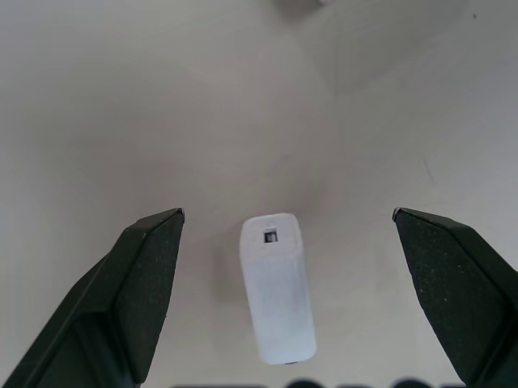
estimated width of the charger at (277, 285)	2 centimeters
the charger at (277, 285) z-depth	11 centimeters
est. length of the charger at (277, 285)	6 centimeters
